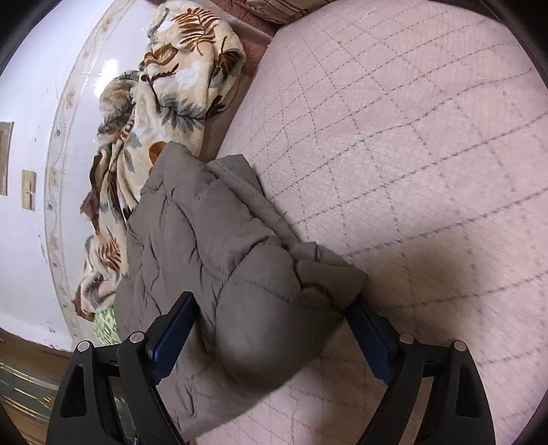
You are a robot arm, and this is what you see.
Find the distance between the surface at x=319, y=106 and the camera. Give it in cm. 16 centimeters
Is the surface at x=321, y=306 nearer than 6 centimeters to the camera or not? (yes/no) No
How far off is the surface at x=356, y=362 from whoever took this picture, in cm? 10 centimeters
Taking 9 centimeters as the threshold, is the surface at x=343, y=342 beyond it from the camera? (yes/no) Yes
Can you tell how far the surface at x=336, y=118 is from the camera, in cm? 14 centimeters
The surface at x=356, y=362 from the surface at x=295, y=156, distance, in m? 0.16 meters
